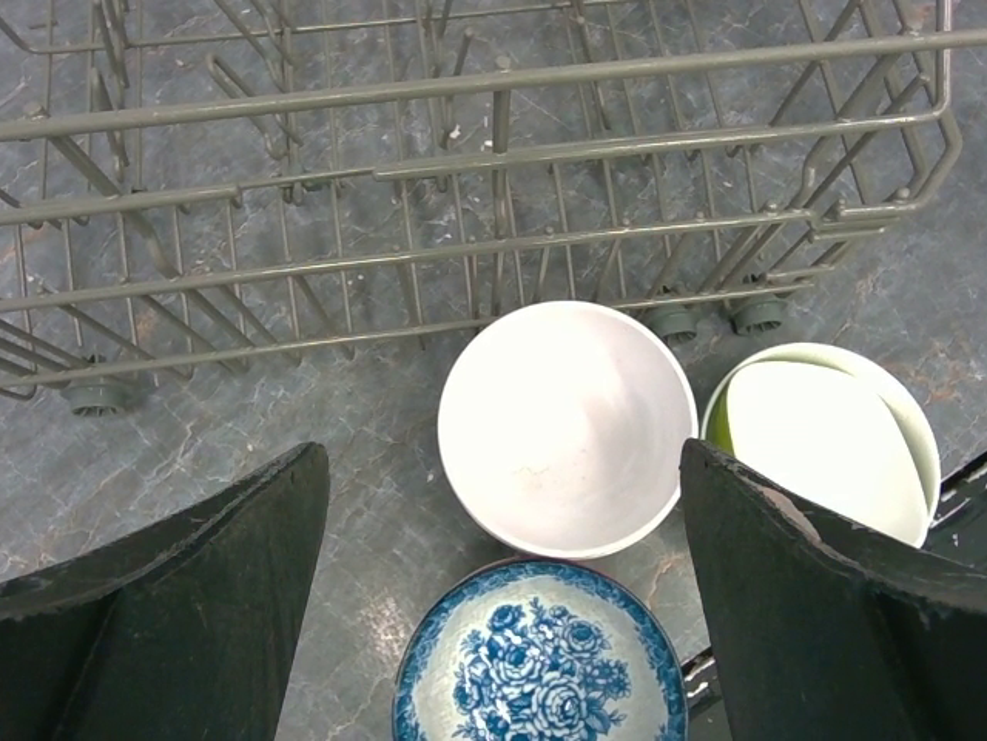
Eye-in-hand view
Is the dish rack at 147,204 located at the right of the gripper, in this picture? Write 1 for yes and 0 for no. -> 0
Ignoring left-right and up-down, how far ahead of the fingers along the tool axis is the blue-and-white bowl at 538,656? Reply in plain English. -> 1.5cm from the fingertips.
Distance between end-effector fingertips and the plain white bowl at 565,420? Reply in plain English. -> The plain white bowl at 565,420 is 18.2cm away.
